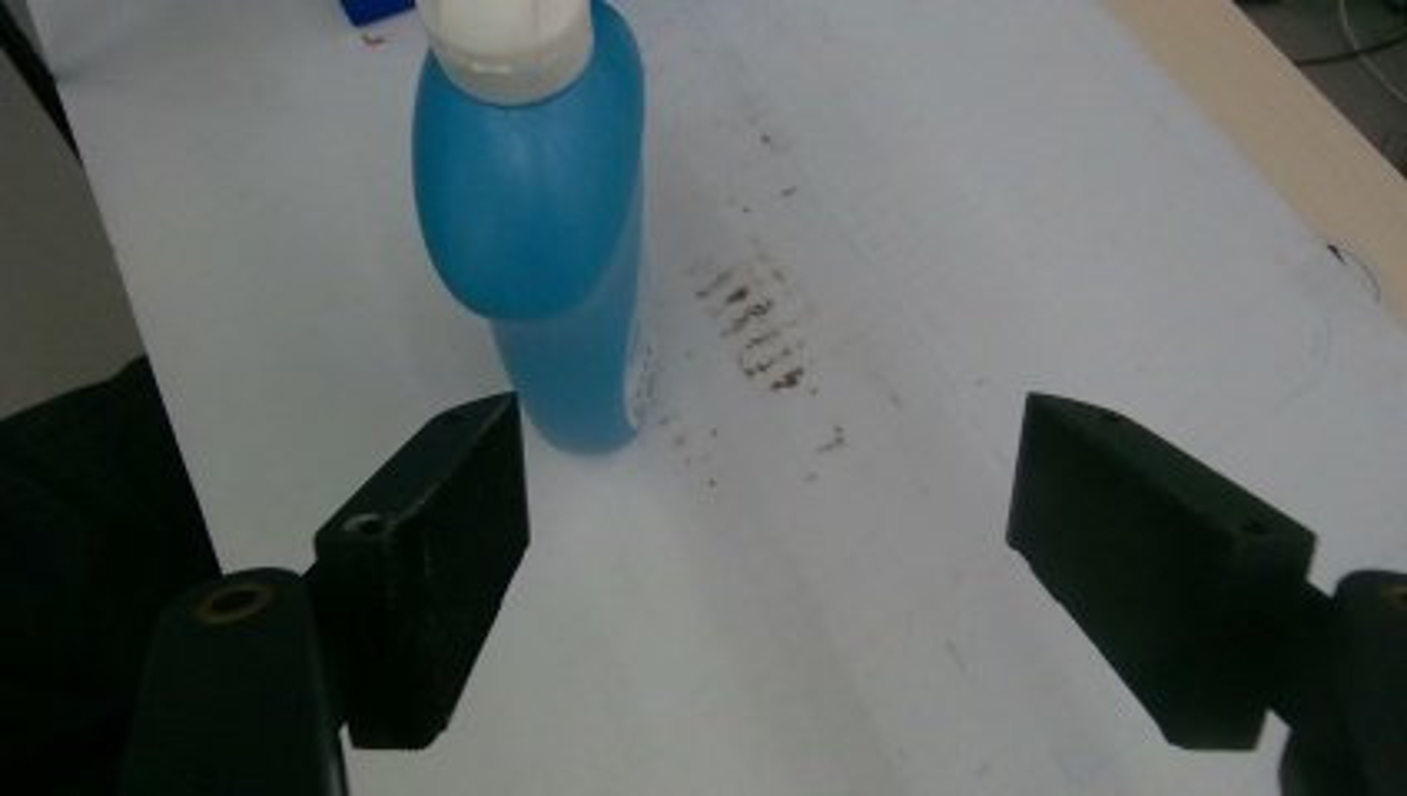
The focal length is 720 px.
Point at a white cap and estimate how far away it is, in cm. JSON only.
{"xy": [509, 44], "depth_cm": 13.4}
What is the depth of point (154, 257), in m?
0.32
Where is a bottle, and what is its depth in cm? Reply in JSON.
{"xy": [529, 101], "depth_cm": 14.2}
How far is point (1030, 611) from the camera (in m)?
0.28
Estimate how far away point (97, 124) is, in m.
0.34
